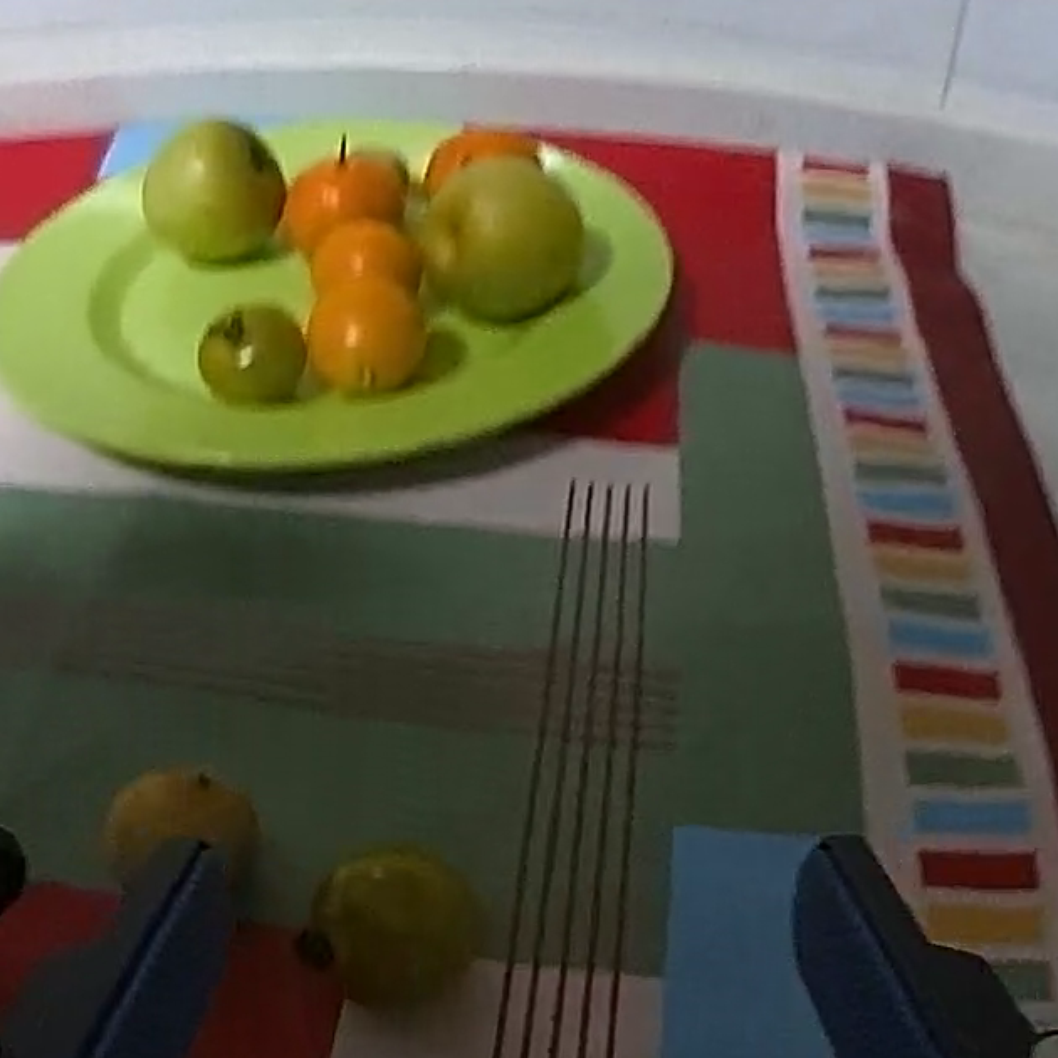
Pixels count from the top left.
### Estimate the real-world distance between the small green fruit at (390, 919) and the green plate at (91, 319). In mm, please. Tell me briefly.
Best guess: 233 millimeters.

### open gripper how much for the small green fruit at (390, 919) in mm? Tell me briefly.
Just about 27 millimeters.

### Which is the far one, the green plate or the small green fruit at (390, 919)? Tell me briefly.
Looks like the green plate.

